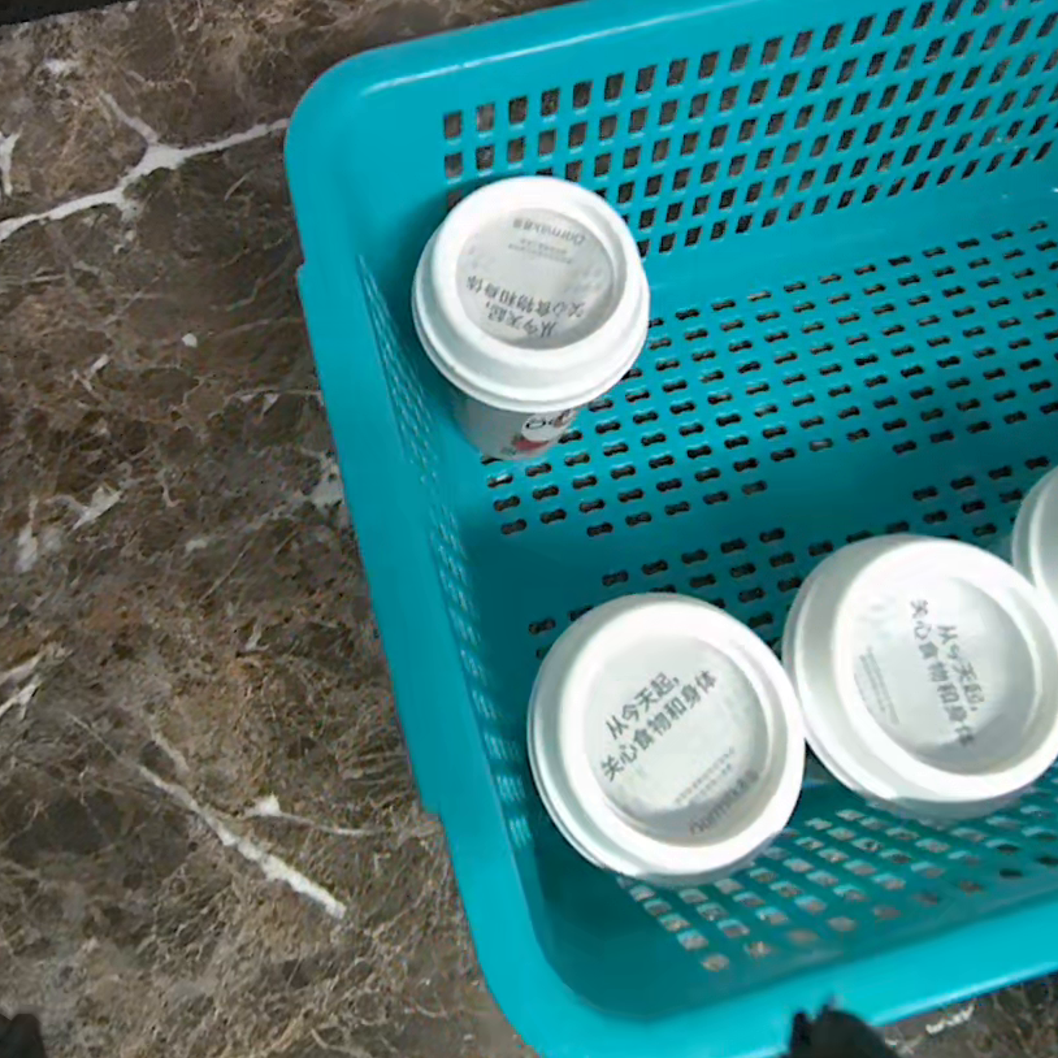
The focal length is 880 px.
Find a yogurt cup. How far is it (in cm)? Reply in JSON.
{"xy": [529, 281], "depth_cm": 26.9}
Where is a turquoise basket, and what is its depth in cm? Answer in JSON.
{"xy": [1049, 178], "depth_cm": 35.7}
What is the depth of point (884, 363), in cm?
34.1
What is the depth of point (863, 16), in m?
0.278
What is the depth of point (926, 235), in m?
0.358
